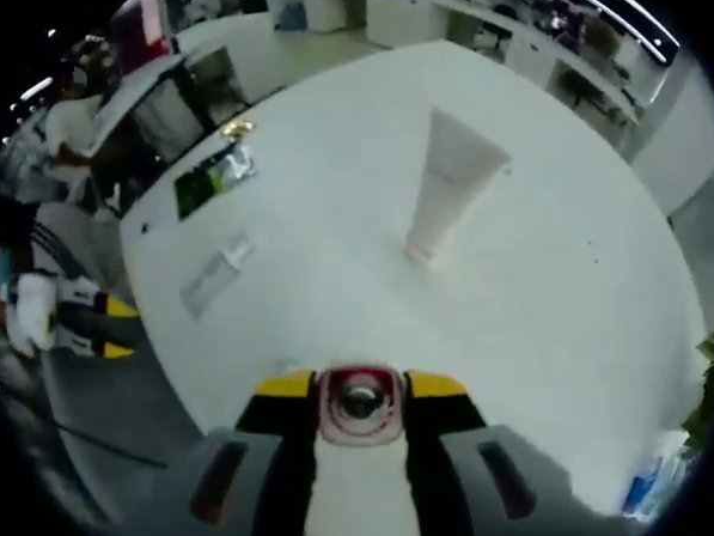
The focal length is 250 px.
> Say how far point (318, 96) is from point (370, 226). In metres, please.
0.339m
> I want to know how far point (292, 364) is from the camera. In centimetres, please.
24.0cm
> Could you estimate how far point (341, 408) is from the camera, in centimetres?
8.4cm
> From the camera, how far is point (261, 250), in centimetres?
30.2cm
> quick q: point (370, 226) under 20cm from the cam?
no
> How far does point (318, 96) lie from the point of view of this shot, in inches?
16.8in
